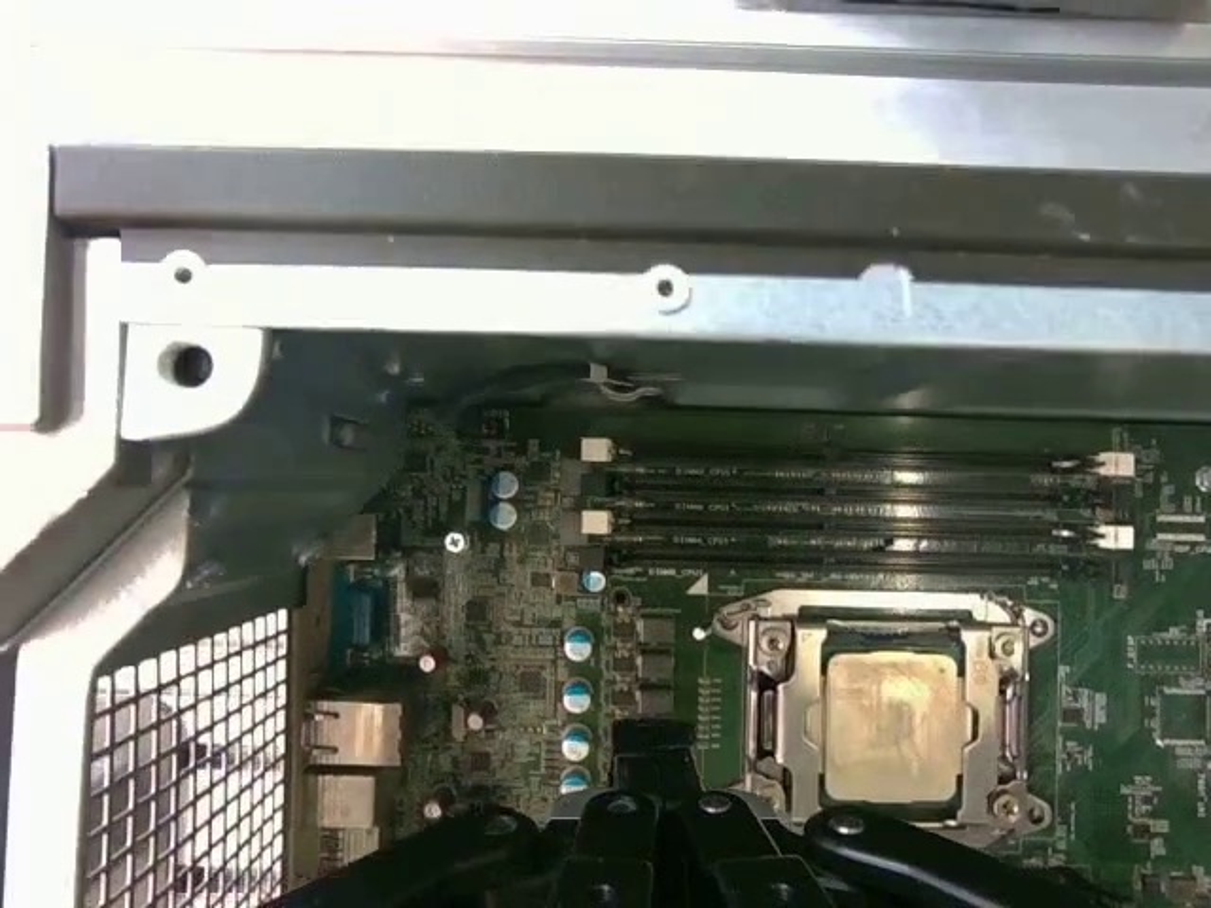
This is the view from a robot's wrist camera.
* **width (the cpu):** 41 millimeters
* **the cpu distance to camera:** 216 millimeters
